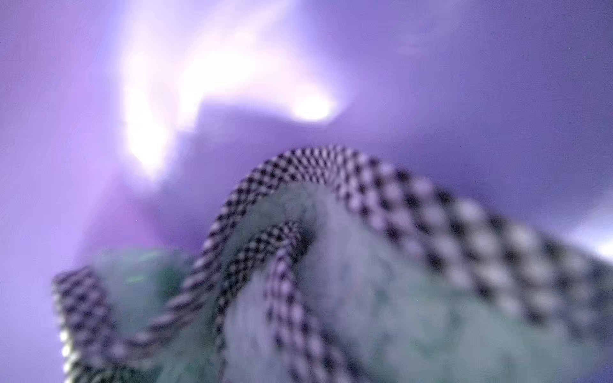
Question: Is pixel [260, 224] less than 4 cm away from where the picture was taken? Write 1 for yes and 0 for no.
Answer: 0

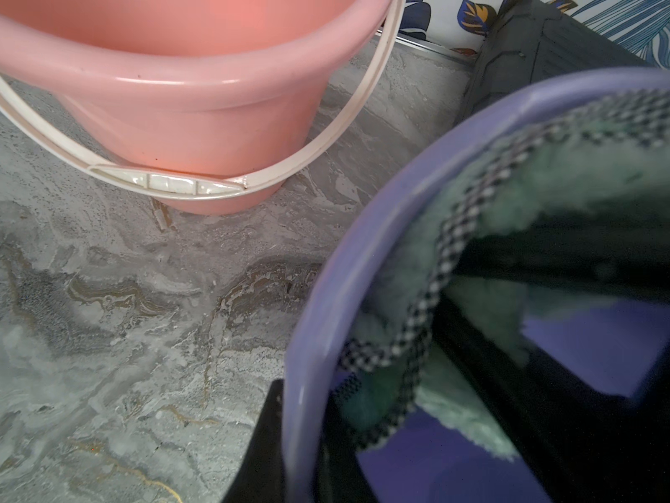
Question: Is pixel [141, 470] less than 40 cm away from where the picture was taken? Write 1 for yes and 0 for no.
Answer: 1

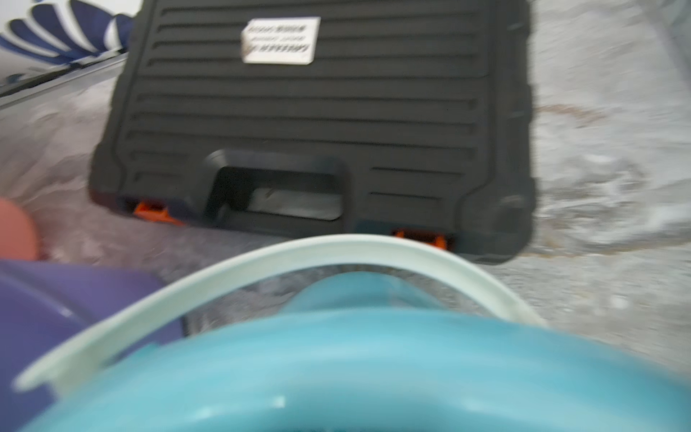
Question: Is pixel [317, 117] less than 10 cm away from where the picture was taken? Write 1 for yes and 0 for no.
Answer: 0

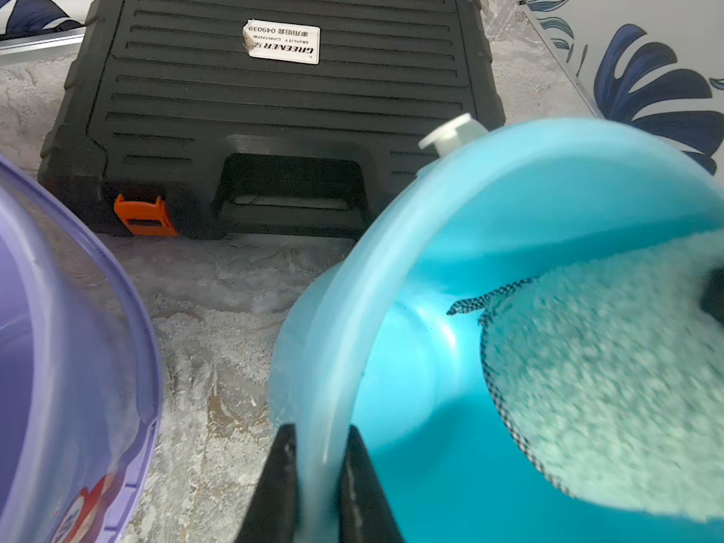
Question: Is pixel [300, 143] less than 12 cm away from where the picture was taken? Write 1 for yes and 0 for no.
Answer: 0

